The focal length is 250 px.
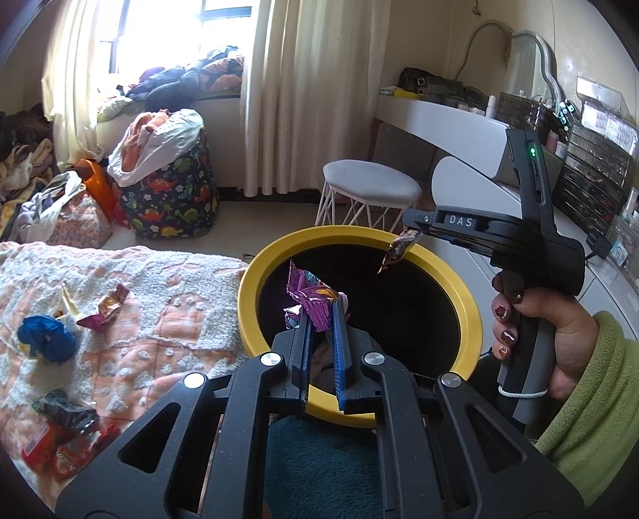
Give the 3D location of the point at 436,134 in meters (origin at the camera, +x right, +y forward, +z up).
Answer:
(0.384, 0.668, 0.390)

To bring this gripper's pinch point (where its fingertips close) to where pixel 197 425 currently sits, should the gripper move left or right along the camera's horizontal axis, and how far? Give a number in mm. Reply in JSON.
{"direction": "left", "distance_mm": 34}

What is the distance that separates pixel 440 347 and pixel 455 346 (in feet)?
0.11

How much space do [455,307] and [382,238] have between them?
14.4cm

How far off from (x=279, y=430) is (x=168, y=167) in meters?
1.03

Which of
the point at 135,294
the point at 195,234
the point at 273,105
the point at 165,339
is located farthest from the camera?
the point at 195,234

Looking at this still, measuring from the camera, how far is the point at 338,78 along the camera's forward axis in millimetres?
957

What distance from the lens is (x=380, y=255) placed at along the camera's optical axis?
356 millimetres

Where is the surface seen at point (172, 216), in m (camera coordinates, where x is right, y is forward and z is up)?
(-0.678, 0.990, 0.174)

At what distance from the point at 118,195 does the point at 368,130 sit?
134.7 centimetres

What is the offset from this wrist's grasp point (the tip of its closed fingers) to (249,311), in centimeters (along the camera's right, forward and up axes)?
(-6.5, 8.9, -1.8)

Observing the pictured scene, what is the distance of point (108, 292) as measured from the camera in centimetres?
22.4

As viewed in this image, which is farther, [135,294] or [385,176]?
[385,176]

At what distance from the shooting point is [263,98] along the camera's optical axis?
97.6 cm

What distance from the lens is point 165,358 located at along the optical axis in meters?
0.18

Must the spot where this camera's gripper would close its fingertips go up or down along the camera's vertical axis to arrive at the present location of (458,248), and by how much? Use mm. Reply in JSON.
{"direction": "up", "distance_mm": 50}

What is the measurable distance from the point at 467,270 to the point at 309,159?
3.309 feet

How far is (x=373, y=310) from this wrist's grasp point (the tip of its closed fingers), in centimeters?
26.2

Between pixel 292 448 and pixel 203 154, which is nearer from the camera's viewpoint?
pixel 292 448

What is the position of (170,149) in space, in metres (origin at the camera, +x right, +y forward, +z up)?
(-0.603, 0.803, 0.428)

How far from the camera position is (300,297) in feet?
0.39

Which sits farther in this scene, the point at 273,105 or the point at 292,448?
the point at 273,105

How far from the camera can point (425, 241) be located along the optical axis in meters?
0.79

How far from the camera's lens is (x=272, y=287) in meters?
0.28

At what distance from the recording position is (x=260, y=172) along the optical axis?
1232 millimetres

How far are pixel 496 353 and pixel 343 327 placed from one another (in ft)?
0.46

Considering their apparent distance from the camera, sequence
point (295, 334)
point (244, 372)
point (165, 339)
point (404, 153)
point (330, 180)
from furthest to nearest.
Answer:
point (404, 153) > point (330, 180) > point (165, 339) > point (295, 334) > point (244, 372)
